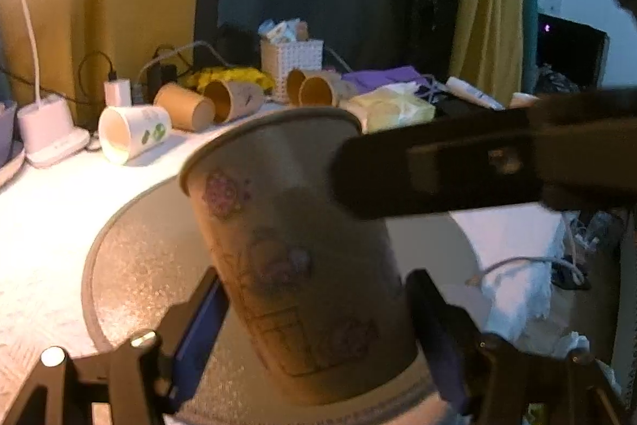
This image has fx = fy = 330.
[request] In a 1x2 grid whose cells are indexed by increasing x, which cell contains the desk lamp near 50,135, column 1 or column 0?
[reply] Column 0.
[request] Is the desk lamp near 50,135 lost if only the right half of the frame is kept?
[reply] Yes.
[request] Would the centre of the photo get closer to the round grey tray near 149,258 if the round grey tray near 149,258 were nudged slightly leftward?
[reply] No.
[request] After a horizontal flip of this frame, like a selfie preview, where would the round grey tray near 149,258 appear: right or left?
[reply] Right.
